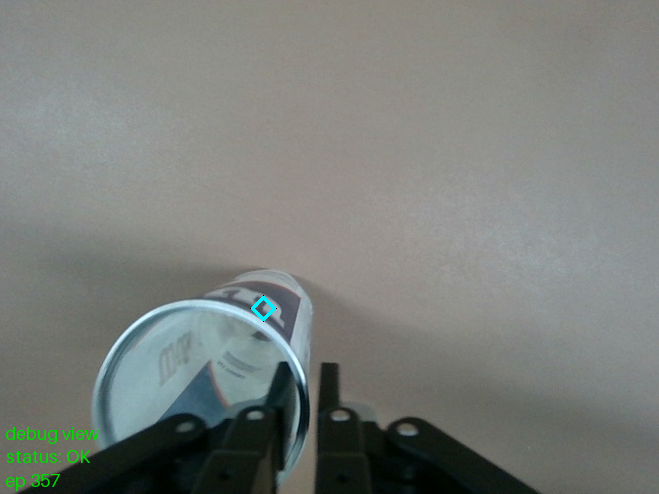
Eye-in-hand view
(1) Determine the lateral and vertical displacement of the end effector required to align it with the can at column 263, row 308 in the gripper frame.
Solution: 0.020 m to the left, 0.035 m up.
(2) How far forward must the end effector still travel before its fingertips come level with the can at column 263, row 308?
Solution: ~0.015 m.
